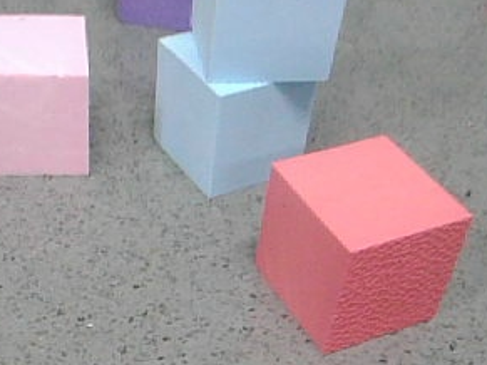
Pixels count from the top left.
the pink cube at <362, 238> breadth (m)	0.091
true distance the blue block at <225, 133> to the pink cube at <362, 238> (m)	0.110
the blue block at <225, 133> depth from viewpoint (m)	0.399
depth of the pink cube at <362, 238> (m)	0.317
